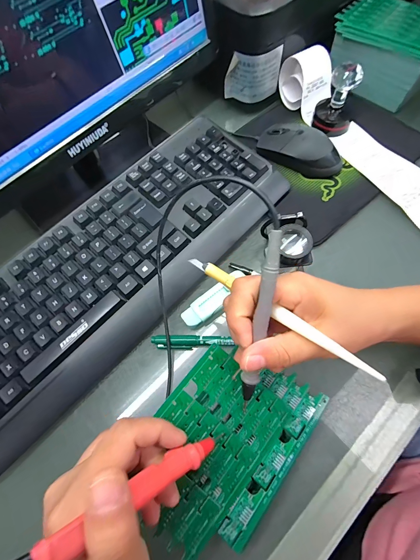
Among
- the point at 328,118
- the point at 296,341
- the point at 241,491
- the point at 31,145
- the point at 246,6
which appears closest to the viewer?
the point at 296,341

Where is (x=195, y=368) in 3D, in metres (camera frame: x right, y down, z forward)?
(-0.012, 0.071, 0.213)

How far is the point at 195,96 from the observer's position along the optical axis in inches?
17.92

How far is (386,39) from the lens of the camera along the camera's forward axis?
35.1 centimetres

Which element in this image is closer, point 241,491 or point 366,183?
point 241,491

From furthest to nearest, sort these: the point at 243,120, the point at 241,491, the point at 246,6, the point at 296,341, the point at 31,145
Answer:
the point at 243,120 → the point at 246,6 → the point at 31,145 → the point at 241,491 → the point at 296,341

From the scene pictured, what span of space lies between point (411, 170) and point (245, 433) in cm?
36.8

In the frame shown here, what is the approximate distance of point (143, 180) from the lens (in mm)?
318

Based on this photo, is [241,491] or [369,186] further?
[369,186]

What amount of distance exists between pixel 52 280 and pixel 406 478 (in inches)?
20.03

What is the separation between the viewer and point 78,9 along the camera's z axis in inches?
9.46

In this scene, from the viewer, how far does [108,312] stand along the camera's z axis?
0.895 ft

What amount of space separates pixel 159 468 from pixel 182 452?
0.71 inches

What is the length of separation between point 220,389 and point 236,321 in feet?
0.24

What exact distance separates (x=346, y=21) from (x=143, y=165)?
35.0 cm

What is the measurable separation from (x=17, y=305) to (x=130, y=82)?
0.28 m

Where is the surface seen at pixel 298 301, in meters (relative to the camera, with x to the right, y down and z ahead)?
(0.059, 0.014, 0.176)

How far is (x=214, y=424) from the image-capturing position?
207mm

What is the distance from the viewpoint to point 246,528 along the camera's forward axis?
192 mm

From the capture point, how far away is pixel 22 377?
249 millimetres

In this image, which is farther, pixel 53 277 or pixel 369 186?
pixel 369 186

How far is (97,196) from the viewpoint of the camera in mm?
313

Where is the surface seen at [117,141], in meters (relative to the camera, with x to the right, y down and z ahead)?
(-0.132, -0.198, 0.379)
